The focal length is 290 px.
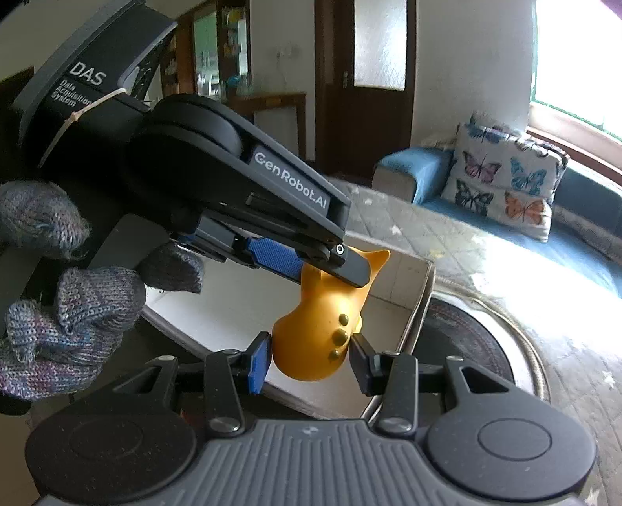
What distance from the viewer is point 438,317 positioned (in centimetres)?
30.9

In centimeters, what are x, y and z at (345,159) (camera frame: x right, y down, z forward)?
(29.7, -80.4, 240.9)

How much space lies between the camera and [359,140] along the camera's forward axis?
7.392 feet

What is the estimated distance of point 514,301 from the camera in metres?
0.319

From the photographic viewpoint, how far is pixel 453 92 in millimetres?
1463

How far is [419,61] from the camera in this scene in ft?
4.904

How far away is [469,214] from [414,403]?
140.3 cm

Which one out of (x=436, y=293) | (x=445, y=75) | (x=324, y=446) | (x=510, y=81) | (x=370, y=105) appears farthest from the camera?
(x=370, y=105)

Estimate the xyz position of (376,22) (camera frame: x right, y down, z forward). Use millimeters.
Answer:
(521, -1857, 1751)

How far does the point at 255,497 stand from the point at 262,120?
9.690ft

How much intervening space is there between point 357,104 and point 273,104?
0.666 m

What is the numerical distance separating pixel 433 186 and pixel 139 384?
4.815ft

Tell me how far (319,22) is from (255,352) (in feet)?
8.211

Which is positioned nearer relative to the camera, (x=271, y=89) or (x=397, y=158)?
(x=397, y=158)

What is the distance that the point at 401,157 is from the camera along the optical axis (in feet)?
4.123

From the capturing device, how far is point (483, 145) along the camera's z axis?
4.018 feet

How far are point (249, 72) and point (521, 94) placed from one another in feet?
7.622

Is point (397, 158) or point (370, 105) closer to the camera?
point (397, 158)

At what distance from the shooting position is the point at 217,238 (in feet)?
0.566

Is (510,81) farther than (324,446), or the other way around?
(510,81)

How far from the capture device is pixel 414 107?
168.2 centimetres

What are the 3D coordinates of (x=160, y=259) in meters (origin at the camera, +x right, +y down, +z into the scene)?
(-0.068, 0.002, 0.120)

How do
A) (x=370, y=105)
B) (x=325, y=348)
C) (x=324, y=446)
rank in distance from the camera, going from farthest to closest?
(x=370, y=105)
(x=325, y=348)
(x=324, y=446)
